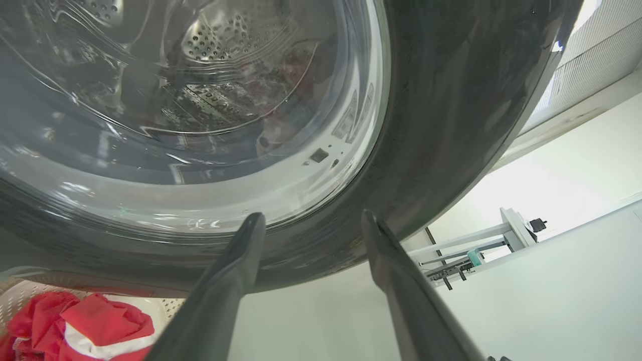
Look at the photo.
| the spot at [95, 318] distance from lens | 29.3 cm |
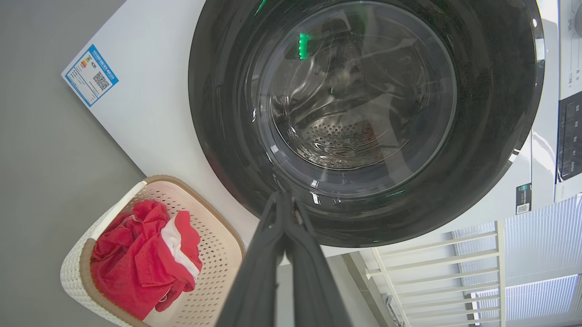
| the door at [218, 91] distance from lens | 30.3 cm |
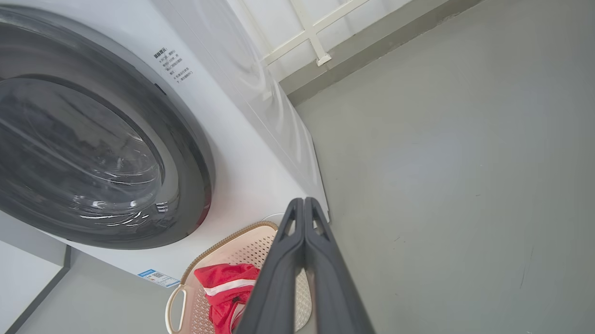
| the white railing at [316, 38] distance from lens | 97.7 cm |
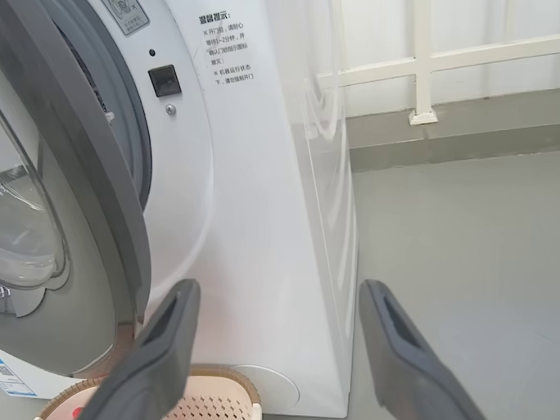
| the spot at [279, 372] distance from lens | 44.7 cm |
